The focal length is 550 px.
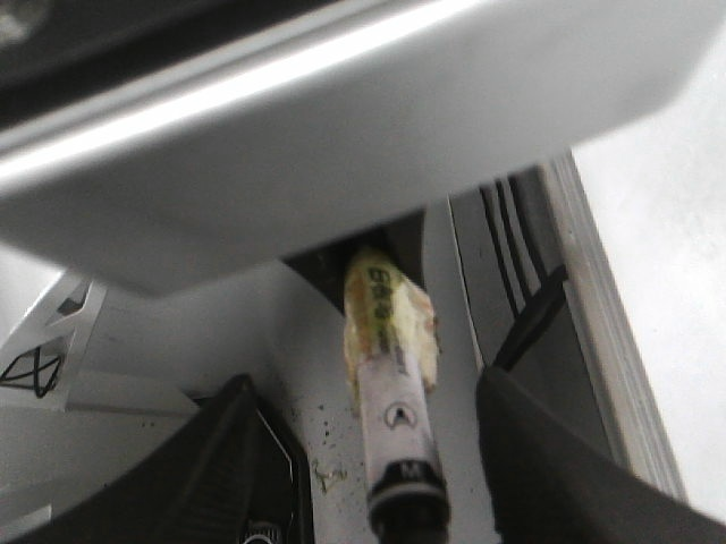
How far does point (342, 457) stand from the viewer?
39.73 inches

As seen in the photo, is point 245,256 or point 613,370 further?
point 613,370

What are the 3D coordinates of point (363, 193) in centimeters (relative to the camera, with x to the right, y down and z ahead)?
(-0.1, -0.8, 6.7)

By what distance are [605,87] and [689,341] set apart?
20.9cm

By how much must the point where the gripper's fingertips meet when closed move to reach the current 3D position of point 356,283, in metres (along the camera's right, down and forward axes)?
(-0.003, -0.026, 0.019)

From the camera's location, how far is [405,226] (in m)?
0.141

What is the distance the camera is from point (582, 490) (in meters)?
0.071

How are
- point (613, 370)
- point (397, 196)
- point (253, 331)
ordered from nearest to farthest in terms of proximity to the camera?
point (397, 196), point (613, 370), point (253, 331)

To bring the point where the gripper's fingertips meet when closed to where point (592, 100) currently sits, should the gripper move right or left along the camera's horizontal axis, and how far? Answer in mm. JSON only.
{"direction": "right", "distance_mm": 24}

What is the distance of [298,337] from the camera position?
1149 mm

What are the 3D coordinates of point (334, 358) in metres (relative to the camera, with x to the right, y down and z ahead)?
(-0.068, 0.198, 1.117)

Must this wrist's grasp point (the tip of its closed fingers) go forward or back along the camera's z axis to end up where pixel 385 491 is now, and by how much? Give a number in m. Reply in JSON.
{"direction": "back", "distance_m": 0.026}

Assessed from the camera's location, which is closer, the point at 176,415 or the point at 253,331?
the point at 176,415

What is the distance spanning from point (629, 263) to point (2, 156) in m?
0.262

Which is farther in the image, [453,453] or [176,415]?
[453,453]

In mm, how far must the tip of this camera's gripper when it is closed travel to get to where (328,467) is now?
951

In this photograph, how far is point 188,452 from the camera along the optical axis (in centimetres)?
8.2

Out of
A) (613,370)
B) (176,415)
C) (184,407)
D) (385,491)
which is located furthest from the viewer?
(184,407)

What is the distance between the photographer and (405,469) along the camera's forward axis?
9.5 cm

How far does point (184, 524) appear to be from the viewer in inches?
2.76

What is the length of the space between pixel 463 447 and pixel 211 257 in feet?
3.368

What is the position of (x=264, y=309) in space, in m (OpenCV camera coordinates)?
(-0.217, 0.105, 1.172)

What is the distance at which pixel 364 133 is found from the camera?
2.21 inches

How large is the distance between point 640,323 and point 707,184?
66 mm

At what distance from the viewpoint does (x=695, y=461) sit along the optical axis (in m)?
0.222

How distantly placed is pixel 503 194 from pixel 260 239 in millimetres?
451
